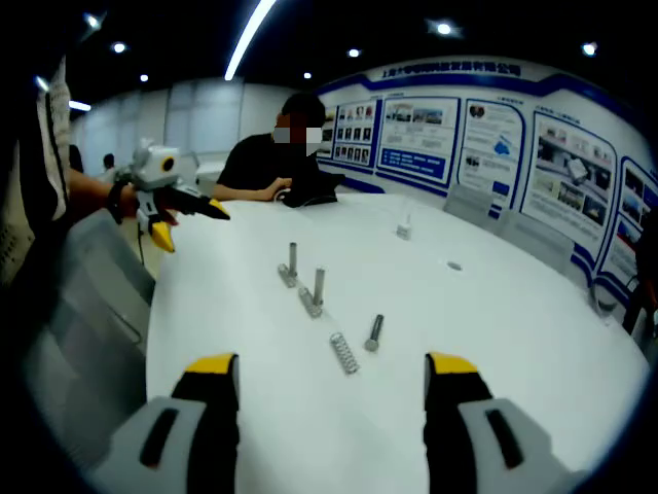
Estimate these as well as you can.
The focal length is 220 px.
Which sits in front relative to the camera, point 358,211 or point 491,198?
[A] point 358,211
[B] point 491,198

A

Please report the distance between the lens and point 272,288.
[A] 322 millimetres
[B] 533 millimetres
[C] 883 millimetres
[D] 1461 millimetres

A

How much distance separates the camera from point 227,337?
[A] 632 millimetres
[B] 375 millimetres
[C] 1063 millimetres
[D] 223 millimetres

D

Depth estimate for point 335,247, please.
[A] 141 millimetres
[B] 480 millimetres
[C] 260 millimetres
[D] 77 millimetres

B

Estimate how far from the lens point 441,253 is.
[A] 238 millimetres
[B] 517 millimetres

B

Work out how far point 399,374 is from the camera's viewpoint.
[A] 430 millimetres
[B] 204 millimetres
[C] 625 millimetres
[D] 297 millimetres

B

